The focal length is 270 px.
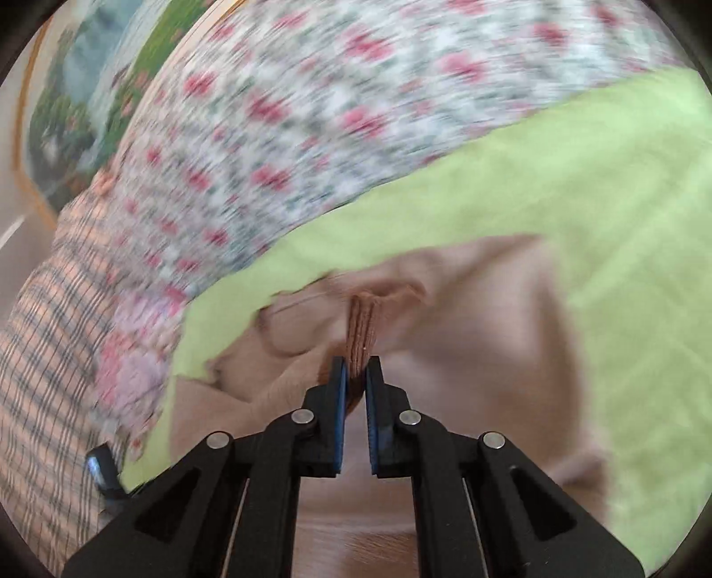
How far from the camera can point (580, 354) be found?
4.57 inches

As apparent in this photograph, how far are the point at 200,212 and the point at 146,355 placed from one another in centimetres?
36.5

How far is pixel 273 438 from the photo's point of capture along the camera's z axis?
2.78 inches

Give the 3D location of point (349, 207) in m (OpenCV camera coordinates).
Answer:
(-0.005, -0.110, 0.330)

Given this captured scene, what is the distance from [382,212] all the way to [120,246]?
0.598 metres

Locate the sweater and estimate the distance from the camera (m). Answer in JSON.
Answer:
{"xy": [467, 311], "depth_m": 0.180}

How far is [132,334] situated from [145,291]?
4.60 inches

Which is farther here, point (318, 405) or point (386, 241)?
point (386, 241)

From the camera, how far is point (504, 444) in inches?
2.52

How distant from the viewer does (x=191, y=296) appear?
553mm

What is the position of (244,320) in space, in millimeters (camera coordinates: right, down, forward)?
(-158, 34, 377)

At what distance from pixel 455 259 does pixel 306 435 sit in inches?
7.14

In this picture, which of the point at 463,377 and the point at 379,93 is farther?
the point at 379,93

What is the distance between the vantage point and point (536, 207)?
7.50 inches

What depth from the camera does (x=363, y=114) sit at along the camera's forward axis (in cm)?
26.8

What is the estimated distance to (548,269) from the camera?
15.7 centimetres

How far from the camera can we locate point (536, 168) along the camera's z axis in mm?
201
